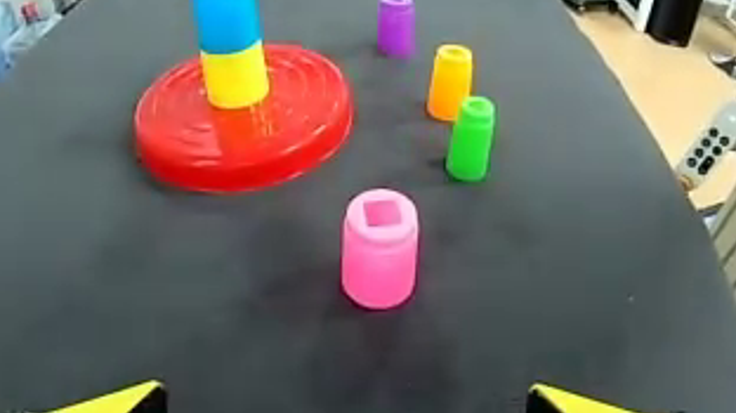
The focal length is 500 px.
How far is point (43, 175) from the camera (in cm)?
34.7
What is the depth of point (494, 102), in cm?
40.1
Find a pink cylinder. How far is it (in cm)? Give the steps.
Position in the image: (380, 244)
Opposite edges: (340, 250), (418, 250)
Size in the image = 418 - 340 = 78 px
Actual size ~ 3.9 cm
Depth = focal length * actual size / size in the image = 500 * 3.9 / 78 = 25.0 cm
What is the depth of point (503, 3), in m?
0.556
